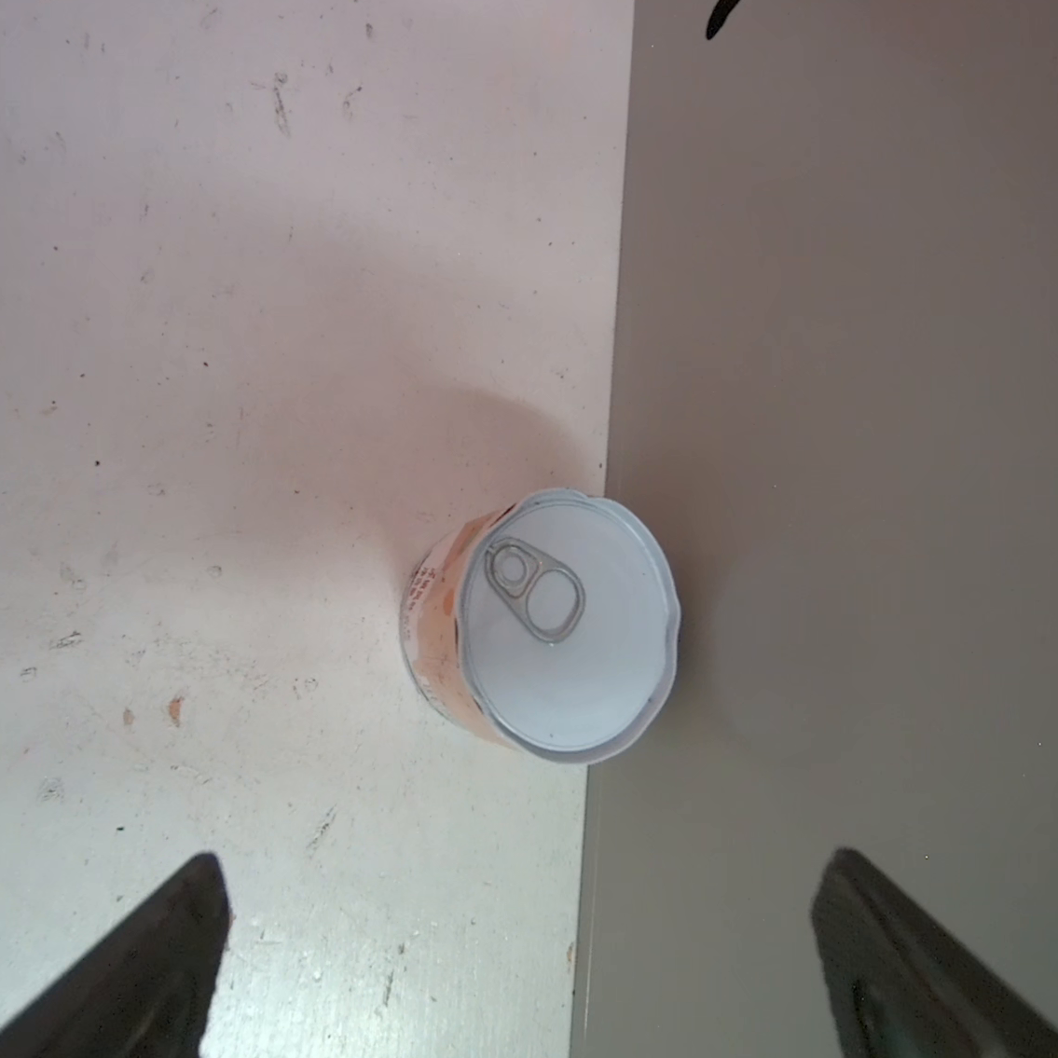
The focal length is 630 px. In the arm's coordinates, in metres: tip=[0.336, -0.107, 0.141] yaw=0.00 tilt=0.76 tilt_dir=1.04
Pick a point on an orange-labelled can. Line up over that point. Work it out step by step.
Orange-labelled can: pixel (547, 628)
Spot straight below the gripper: (345, 765)
Error right in the picture ≈ 0.045 m
Error up in the picture ≈ 0.041 m
Picture right, in the arm's axes = (cos(yaw), sin(yaw)) = (cos(0.00), sin(0.00)) = (1.000, 0.000)
Picture up, in the arm's axes = (-sin(yaw), cos(yaw)) = (0.000, 1.000)
Move = error right × picture right + error up × picture up = 0.045 × (1.000, 0.000) + 0.041 × (0.000, 1.000) = (0.045, 0.041) m
Target = tip + move = (0.336, -0.107) + (0.045, 0.041) = (0.381, -0.066) m
Length of the move = √(0.045² + 0.041²) = 0.061 m
Lined up to begin with (within 0.02 m)? 0.061 ≥ 0.02, so no
